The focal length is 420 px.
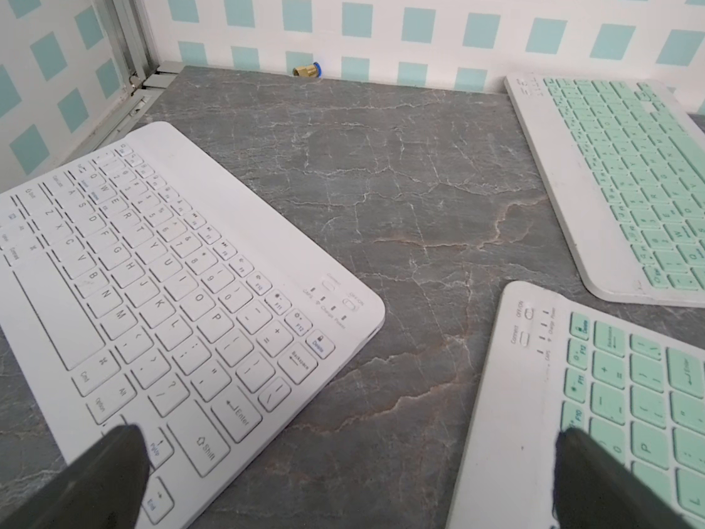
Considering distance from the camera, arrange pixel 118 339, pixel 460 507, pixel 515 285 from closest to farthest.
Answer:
pixel 460 507 < pixel 118 339 < pixel 515 285

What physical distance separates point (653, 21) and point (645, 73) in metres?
0.047

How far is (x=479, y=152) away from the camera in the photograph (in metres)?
0.326

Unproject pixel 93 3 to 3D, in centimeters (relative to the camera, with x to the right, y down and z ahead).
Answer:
(-24.3, -23.0, 36.7)

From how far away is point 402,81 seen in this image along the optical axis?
424 millimetres

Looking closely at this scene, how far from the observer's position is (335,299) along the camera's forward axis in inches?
9.17

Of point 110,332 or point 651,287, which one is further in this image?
point 651,287

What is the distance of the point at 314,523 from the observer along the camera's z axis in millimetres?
176

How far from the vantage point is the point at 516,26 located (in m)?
0.375

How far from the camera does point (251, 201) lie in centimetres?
27.8

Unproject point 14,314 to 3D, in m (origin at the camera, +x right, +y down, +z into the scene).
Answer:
(-0.177, 0.024, 0.220)

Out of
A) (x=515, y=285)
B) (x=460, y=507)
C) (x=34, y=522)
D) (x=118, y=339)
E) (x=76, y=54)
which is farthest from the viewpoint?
(x=76, y=54)

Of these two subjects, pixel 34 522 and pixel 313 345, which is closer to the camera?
pixel 34 522

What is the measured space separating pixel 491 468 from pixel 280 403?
9.5 centimetres

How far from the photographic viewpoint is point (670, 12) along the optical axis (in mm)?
352

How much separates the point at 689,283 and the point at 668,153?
12.9 cm

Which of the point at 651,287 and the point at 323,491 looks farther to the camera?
the point at 651,287

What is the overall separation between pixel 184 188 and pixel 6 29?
18.2 centimetres

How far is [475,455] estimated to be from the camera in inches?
7.56

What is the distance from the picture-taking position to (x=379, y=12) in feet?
1.244

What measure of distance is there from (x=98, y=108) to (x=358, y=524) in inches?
16.36

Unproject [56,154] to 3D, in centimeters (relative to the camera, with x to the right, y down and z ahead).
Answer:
(-26.1, -9.2, 35.7)

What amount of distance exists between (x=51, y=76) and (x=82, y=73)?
37mm
